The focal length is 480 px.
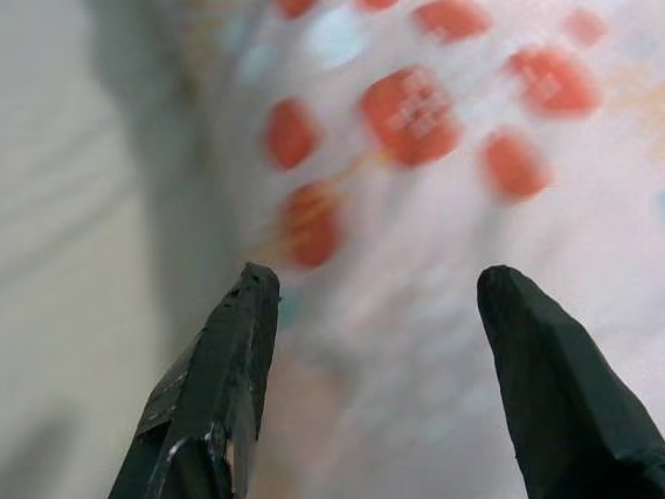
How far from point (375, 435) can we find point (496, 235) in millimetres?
74

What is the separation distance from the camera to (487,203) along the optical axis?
0.163m

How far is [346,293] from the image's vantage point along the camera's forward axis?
157mm

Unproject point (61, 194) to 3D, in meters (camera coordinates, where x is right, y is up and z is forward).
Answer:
(-0.172, 0.035, 0.300)

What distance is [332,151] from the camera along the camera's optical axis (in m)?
0.179

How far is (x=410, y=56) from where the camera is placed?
0.623 feet

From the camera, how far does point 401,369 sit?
0.144 metres

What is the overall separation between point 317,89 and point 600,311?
0.128 metres

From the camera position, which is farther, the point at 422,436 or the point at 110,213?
the point at 110,213

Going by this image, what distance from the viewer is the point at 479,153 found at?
17.0 cm

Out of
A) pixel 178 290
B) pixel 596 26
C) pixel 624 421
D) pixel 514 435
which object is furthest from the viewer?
pixel 178 290

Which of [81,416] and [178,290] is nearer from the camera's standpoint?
[81,416]

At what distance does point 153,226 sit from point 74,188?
0.058m

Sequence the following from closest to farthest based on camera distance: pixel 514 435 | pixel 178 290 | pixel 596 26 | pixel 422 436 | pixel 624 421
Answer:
1. pixel 624 421
2. pixel 514 435
3. pixel 422 436
4. pixel 596 26
5. pixel 178 290

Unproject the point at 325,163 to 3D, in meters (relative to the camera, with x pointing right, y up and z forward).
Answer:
(-0.003, 0.032, 0.179)

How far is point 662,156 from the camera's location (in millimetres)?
177

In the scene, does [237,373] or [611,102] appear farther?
[611,102]

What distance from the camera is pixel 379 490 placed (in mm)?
139

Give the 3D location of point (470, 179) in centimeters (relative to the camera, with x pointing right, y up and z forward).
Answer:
(4.8, 2.4, 16.6)

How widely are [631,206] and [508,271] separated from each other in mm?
91

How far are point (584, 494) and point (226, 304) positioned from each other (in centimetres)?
6.4

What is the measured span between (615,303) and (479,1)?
14.2 centimetres

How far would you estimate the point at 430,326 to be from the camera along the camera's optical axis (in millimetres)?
150
